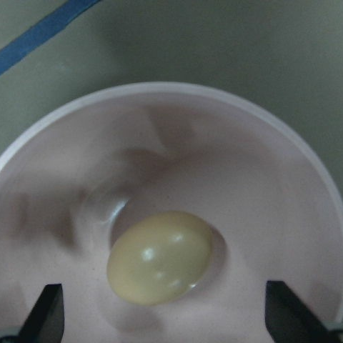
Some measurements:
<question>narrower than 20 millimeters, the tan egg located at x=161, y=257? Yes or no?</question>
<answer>No</answer>
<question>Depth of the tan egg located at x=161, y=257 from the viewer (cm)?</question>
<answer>16.1</answer>
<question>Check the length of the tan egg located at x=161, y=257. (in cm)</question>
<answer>5.8</answer>
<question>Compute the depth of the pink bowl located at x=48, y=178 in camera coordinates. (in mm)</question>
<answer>150</answer>
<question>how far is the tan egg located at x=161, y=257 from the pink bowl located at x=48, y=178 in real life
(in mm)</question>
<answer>65</answer>
